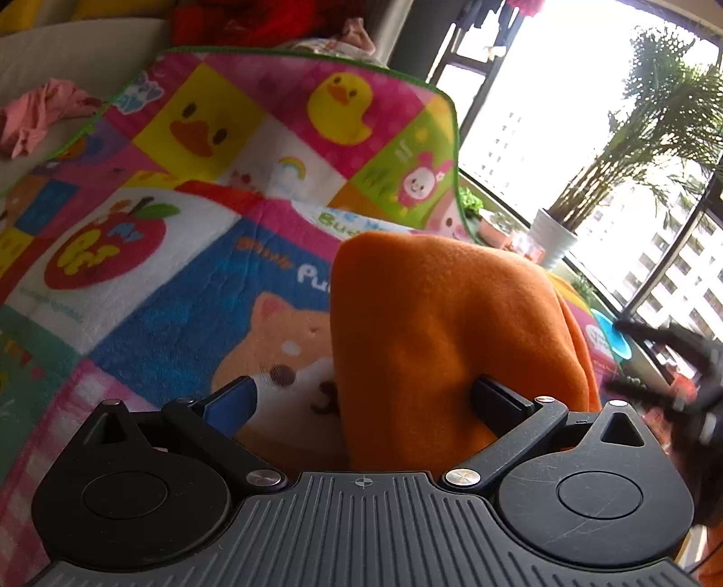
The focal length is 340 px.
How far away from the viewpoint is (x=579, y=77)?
5.544 feet

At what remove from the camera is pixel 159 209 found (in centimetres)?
27.1

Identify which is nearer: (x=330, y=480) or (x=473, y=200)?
(x=330, y=480)

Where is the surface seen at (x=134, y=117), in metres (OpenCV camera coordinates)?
(-0.425, -0.338, 0.458)

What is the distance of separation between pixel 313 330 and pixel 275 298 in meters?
0.039

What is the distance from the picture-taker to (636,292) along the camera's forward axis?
160.1 centimetres

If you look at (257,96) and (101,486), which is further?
(257,96)

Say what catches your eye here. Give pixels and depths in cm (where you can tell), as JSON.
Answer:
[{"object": "crumpled pink garment", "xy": [41, 113]}, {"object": "orange fleece garment", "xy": [443, 325]}, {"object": "potted plant", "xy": [551, 235], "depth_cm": 166.7}, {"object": "colourful cartoon blanket", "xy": [181, 271], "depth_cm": 22.8}]

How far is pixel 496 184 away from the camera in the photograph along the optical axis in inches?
100.91

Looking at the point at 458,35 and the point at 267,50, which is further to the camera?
the point at 458,35

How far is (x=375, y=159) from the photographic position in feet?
1.864

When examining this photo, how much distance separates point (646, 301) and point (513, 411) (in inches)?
89.22

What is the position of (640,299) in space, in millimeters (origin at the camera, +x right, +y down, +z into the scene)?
(1724, 7, 1574)

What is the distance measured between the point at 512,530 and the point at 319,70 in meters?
0.603

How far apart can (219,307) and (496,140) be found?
2.896 meters

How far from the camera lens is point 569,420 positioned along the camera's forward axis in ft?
0.273

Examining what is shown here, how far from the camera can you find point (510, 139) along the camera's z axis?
236.5 cm

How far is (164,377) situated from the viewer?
16.3cm
